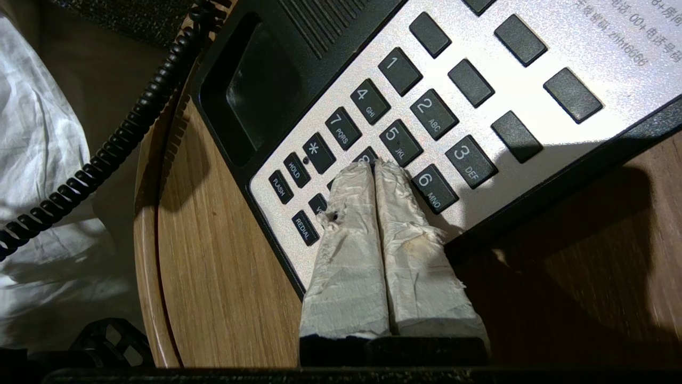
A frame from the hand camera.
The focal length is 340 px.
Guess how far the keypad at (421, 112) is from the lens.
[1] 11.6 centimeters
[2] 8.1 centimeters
1
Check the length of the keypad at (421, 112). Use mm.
15 millimeters
